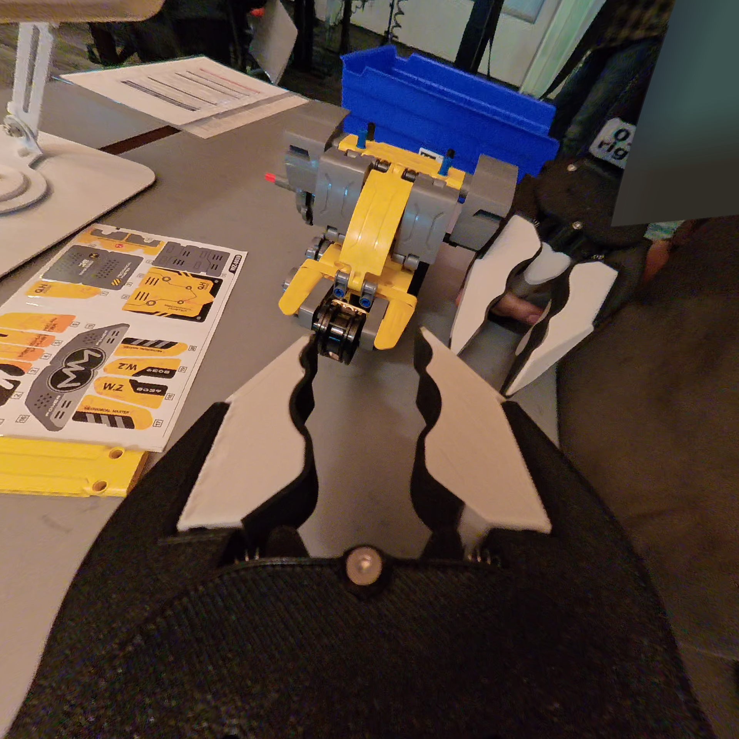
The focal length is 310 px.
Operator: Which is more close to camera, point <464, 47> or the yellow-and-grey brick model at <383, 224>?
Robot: yellow-and-grey brick model at <383, 224>
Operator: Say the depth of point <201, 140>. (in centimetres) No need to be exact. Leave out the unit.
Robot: 39
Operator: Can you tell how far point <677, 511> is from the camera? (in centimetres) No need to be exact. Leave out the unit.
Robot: 16
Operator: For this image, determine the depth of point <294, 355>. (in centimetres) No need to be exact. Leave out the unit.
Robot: 12
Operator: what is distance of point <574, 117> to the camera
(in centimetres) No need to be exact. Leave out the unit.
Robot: 150
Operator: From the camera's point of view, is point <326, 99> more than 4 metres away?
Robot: no
